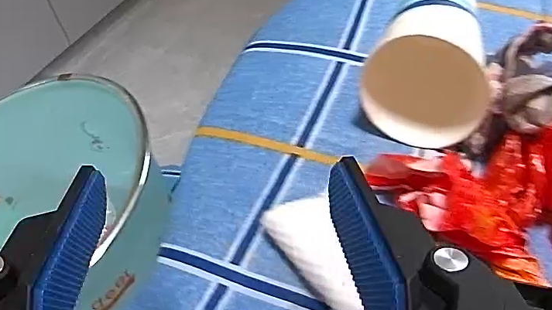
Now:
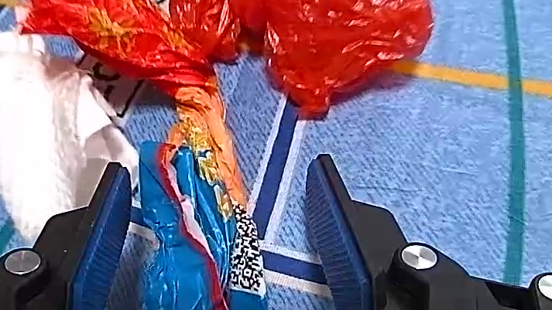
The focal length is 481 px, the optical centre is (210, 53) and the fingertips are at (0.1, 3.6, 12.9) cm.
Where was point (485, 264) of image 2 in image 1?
out of view
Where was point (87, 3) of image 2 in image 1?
[474, 202]
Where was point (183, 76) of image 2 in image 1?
[515, 250]
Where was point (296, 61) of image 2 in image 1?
out of view
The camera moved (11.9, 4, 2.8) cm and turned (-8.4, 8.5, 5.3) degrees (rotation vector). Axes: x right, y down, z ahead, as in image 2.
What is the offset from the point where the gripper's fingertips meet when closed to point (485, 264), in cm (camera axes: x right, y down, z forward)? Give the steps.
Match in image 1: out of view, so can't triangulate
Depth: about 11.0 cm
Right of the camera: about 7.8 cm
Down from the camera: about 6.0 cm
Offset = (right, down, depth) - fingertips = (7.8, 6.0, 11.0) - (0.1, 3.6, 12.9) = (7.7, 2.4, -1.9) cm
Between the fingers? no
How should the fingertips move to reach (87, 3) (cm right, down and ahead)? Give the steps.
Match in image 1: (474, 202)
Lens distortion: too large to triangulate
Depth: about 14.7 cm
Right of the camera: about -3.9 cm
Down from the camera: about -1.6 cm
Offset = (right, down, depth) - fingertips = (-3.9, -1.6, 14.7) - (0.1, 3.6, 12.9) = (-4.0, -5.2, 1.8) cm
Between the fingers? no
